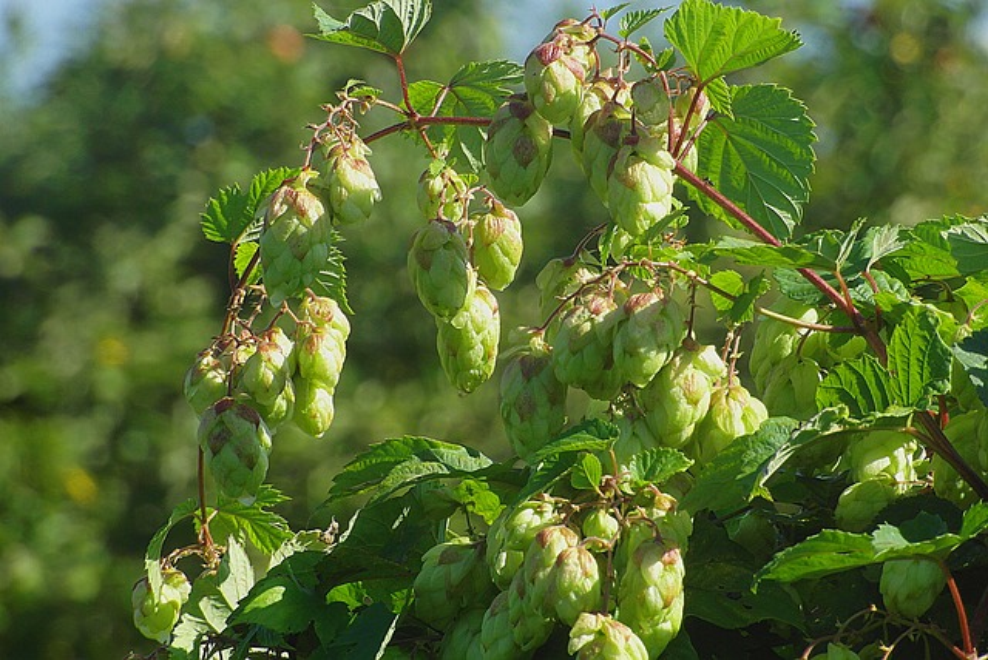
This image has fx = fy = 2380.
Input: Let me know whether the green hop cone seen at (x=294, y=238) exceeds 0.42 inches in width.
Output: Yes
Input: how wide would u say the large green leaf seen at (x=760, y=158) is
Output: 1.5 inches
Input: How big is the green hop cone seen at (x=294, y=238) along its longest side?
Output: 1.6 inches
Input: what depth is the green hop cone seen at (x=294, y=238) at
Output: 28.3 inches
Input: Work out how far the green leaf seen at (x=403, y=466) is from the camera's viewpoint.
Output: 29.6 inches
